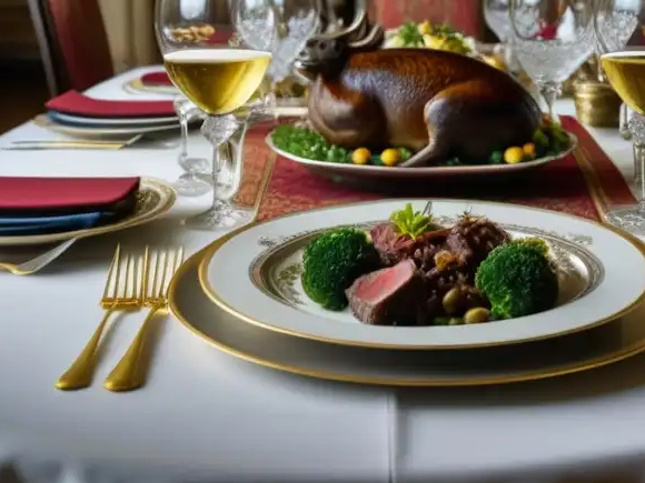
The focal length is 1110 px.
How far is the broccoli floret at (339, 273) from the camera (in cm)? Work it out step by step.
Endpoints: (364, 231), (308, 297)
True span ≈ 5.1 cm
Apparent span = √((364 - 308)² + (297 - 231)²) = 87 px
Distance = focal length × true span / apparent span = 1110 × 5.1 / 87 = 65.1 cm
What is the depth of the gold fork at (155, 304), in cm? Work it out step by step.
Endpoints: (172, 248), (121, 392)
True span ≈ 9.6 cm
Apparent span = √((172 - 121)² + (392 - 248)²) = 153 px
Distance = focal length × true span / apparent span = 1110 × 9.6 / 153 = 69.6 cm
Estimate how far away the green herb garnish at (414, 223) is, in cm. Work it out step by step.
Endpoints: (389, 221), (433, 221)
True span ≈ 2.8 cm
Apparent span = 433 - 389 = 44 px
Distance = focal length × true span / apparent span = 1110 × 2.8 / 44 = 70.6 cm
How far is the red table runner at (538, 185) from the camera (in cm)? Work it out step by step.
Endpoints: (245, 170), (621, 173)
True span ≈ 36.5 cm
Apparent span = √((621 - 245)² + (173 - 170)²) = 376 px
Distance = focal length × true span / apparent span = 1110 × 36.5 / 376 = 107.8 cm
